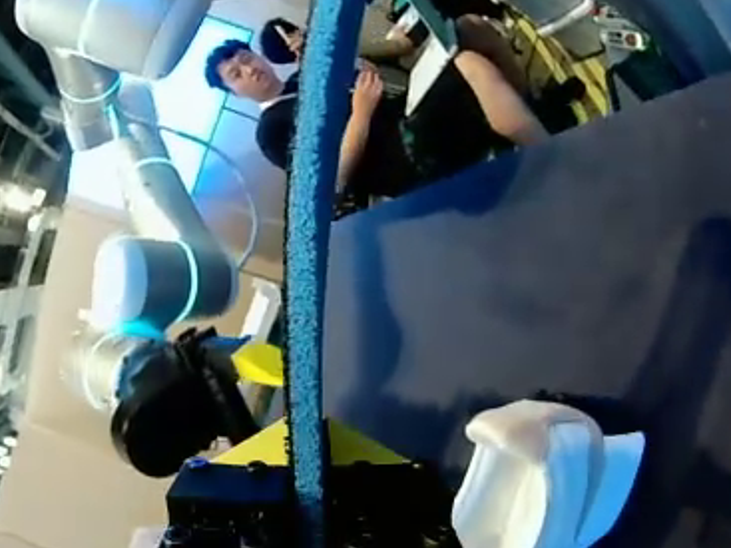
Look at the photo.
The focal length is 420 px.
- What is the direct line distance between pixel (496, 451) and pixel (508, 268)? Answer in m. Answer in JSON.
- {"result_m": 0.225}
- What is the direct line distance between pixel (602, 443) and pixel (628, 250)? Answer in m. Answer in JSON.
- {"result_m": 0.155}
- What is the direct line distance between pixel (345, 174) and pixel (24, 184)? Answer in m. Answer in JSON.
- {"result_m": 6.145}
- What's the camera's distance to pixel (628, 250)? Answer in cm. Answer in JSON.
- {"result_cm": 29.1}
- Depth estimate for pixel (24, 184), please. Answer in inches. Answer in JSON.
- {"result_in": 185.6}
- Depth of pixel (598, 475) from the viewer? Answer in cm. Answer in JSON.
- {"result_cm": 20.7}
